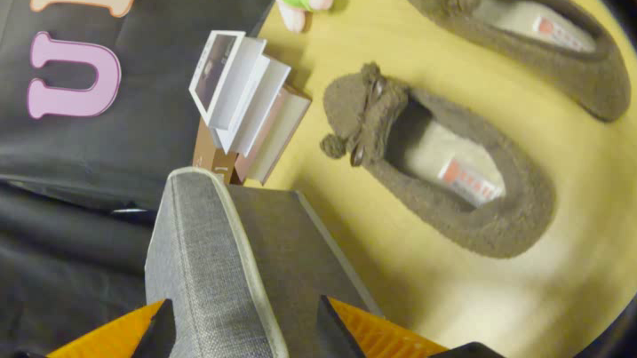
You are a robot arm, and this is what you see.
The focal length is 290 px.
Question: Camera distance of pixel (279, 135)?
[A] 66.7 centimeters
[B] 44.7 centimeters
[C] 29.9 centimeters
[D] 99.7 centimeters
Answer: B

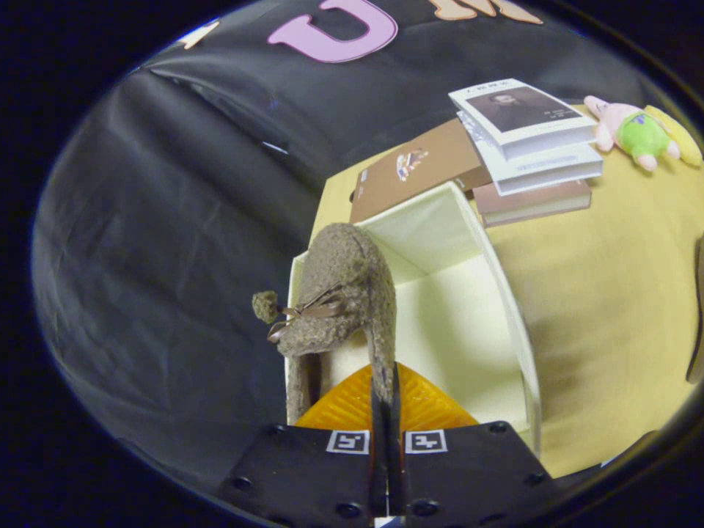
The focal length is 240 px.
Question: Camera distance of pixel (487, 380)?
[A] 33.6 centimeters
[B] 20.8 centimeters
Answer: B

